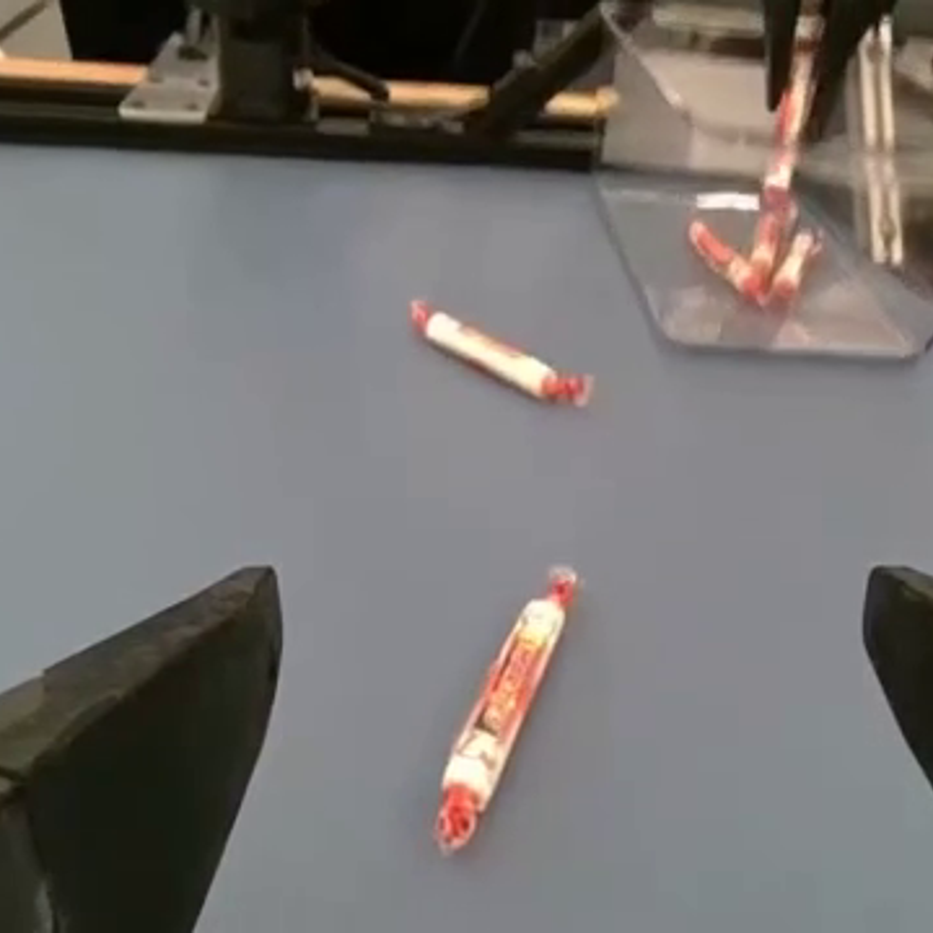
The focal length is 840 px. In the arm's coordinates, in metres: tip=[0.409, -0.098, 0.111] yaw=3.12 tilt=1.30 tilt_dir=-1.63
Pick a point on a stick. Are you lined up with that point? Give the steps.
Stick: pixel (509, 701)
Where the gripper would land if lowered vertically: below the picture
Offset right in the picture ≈ 0.005 m
Offset up in the picture ≈ 0.065 m
Picture right, in the arm's axes = (cos(yaw), sin(yaw)) = (cos(3.12), sin(3.12)) = (-1.000, 0.022)
Picture up, in the arm's axes = (-sin(yaw), cos(yaw)) = (-0.022, -1.000)
Move = offset right · picture right + offset up · picture up = 0.005 · (-1.000, 0.022) + 0.065 · (-0.022, -1.000) = (-0.006, -0.065) m
Goal = tip + move = (0.409, -0.098) + (-0.006, -0.065) = (0.403, -0.163) m
Distance to move = √((-0.006)² + (-0.065)²) = 0.065 m
Lined up (within 0.02 m)? 0.065 ≥ 0.02, so no
